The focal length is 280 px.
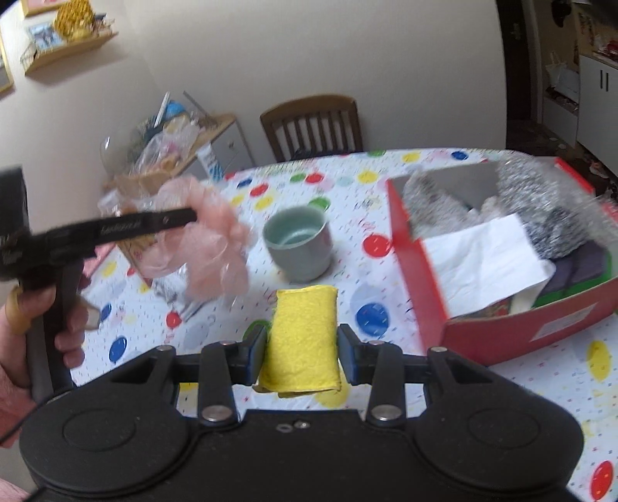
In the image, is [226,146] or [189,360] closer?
[189,360]

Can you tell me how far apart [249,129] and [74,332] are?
1306mm

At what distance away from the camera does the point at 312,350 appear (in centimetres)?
12.2

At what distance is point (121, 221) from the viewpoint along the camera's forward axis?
0.159 metres

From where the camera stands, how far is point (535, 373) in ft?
0.673

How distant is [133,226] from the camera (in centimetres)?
16.7

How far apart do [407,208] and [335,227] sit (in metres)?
0.148

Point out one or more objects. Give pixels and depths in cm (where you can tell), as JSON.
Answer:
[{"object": "yellow sponge", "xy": [303, 332], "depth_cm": 12.9}, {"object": "grey-green ceramic cup", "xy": [299, 243]}, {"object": "red cardboard box", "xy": [502, 332], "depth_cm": 17.9}]

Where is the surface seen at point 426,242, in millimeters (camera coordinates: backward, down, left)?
(-265, -21, -122)

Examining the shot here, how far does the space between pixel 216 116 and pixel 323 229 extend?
1189mm

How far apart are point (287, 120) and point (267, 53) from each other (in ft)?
1.100

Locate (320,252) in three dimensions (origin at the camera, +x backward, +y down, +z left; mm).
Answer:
(-354, -14, -21)

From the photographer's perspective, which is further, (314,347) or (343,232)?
(343,232)

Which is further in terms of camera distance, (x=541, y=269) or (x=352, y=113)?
(x=352, y=113)

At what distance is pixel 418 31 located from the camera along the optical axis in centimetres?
80.2

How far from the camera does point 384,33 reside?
84.6 centimetres

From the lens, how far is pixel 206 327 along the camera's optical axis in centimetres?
37.9

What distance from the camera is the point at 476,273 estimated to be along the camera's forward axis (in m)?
0.242
